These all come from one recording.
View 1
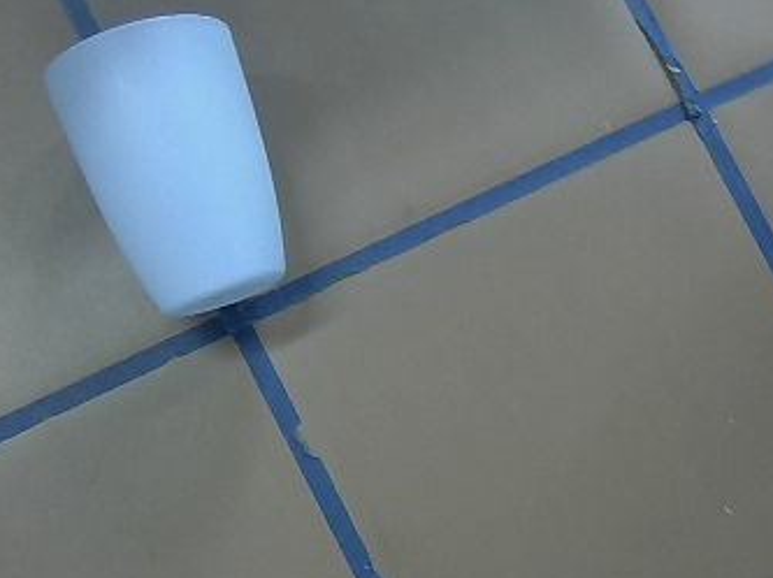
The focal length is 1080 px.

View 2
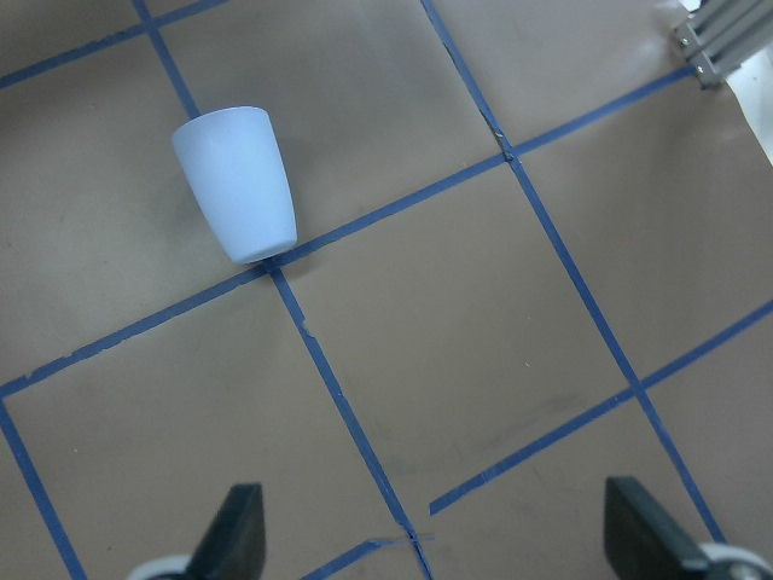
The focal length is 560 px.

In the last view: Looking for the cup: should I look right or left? Left
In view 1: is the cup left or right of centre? Left
